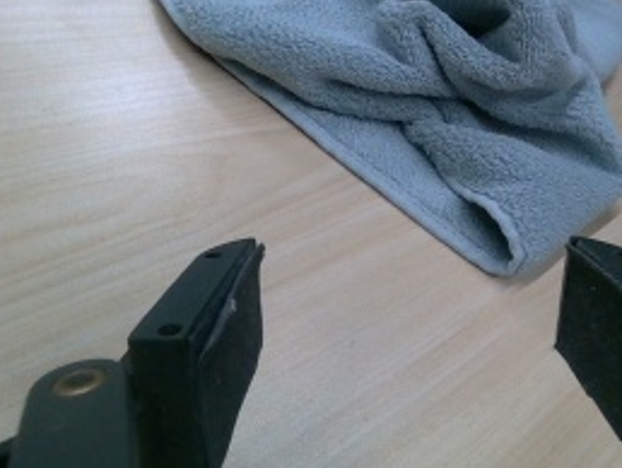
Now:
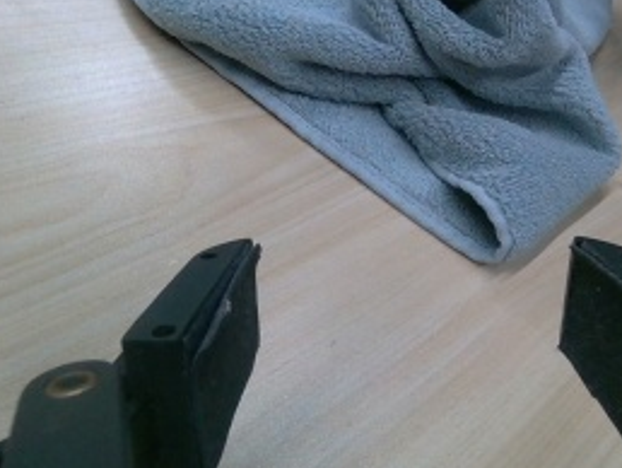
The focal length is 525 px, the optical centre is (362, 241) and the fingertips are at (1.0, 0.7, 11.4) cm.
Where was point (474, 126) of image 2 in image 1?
[490, 145]
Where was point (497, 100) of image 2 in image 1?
[513, 121]
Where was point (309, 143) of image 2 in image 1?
[333, 156]
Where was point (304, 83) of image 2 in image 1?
[330, 100]
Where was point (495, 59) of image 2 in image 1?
[511, 82]
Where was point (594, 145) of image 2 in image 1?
[604, 167]
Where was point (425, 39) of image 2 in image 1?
[445, 62]
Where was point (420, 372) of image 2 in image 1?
[434, 374]
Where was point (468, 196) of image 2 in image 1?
[483, 211]
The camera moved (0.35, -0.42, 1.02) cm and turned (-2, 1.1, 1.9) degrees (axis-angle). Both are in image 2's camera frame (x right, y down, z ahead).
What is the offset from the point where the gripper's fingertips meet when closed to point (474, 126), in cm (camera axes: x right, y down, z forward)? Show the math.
In image 1: (490, 145)
Lens distortion: small
Without the rotation = (490, 145) rotated by (2, -1.1, -1.9) degrees = (477, 122)
Shift in y = 122 - 126 = -4 px, too small to triangulate
Estimated depth ≈ 22.0 cm
Right of the camera = (x - centre x) · depth / focal length = (474 - 362) · 22.0 / 525 = 4.7 cm
Down from the camera = (y - centre y) · depth / focal length = (126 - 241) · 22.0 / 525 = -4.8 cm
From the fingertips = (right, down, depth) - fingertips = (4.7, -4.8, 22.0) - (1.0, 0.7, 11.4) = (3.7, -5.5, 10.6) cm
If I closed now, would that point be between the fingertips? no
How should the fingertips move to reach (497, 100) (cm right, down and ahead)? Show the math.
In image 1: (513, 121)
Lens distortion: small
Without the rotation = (513, 121) rotated by (2, -1.1, -1.9) degrees = (499, 97)
Shift in y = 97 - 100 = -3 px, too small to triangulate
Estimated depth ≈ 24.7 cm
Right of the camera = (x - centre x) · depth / focal length = (497 - 362) · 24.7 / 525 = 6.4 cm
Down from the camera = (y - centre y) · depth / focal length = (100 - 241) · 24.7 / 525 = -6.6 cm
From the fingertips = (right, down, depth) - fingertips = (6.4, -6.6, 24.7) - (1.0, 0.7, 11.4) = (5.4, -7.3, 13.3) cm
If I closed now, would that point be between the fingertips? no
